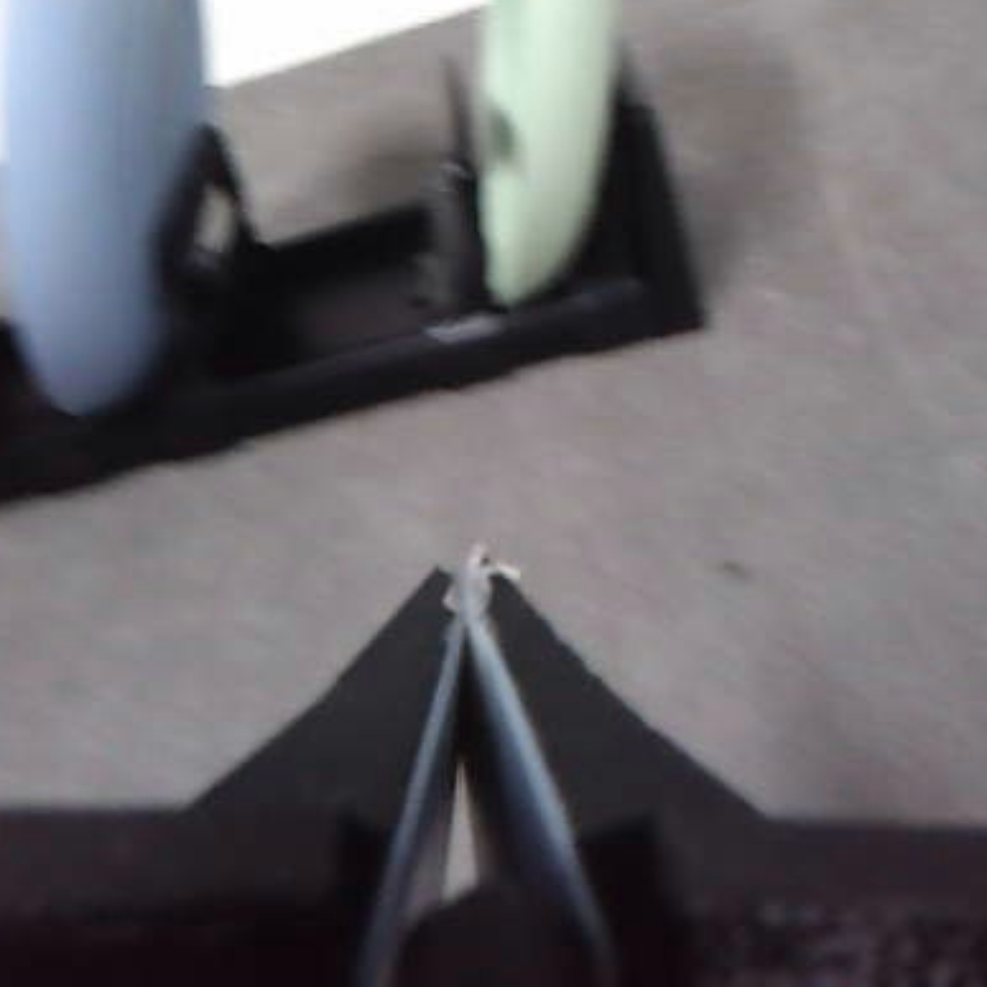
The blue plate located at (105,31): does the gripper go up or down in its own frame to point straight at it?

Up.

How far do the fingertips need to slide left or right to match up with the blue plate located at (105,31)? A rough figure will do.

Left 0.10 meters.

